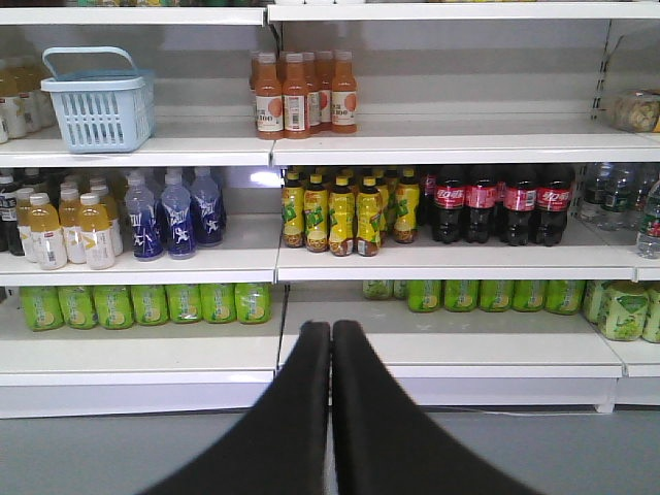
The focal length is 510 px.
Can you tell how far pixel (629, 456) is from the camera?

1.251 m

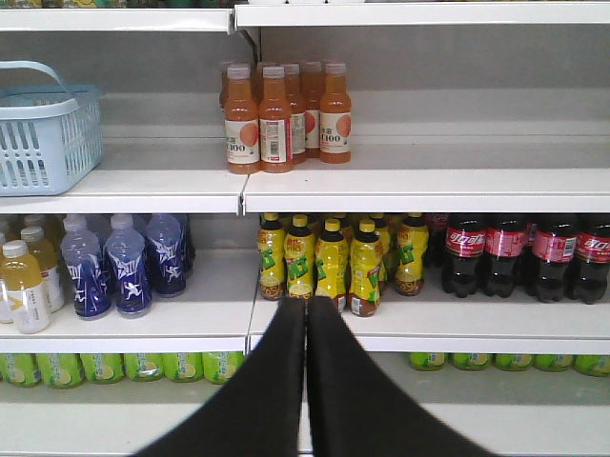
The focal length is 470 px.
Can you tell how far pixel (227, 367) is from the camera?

1.130 m

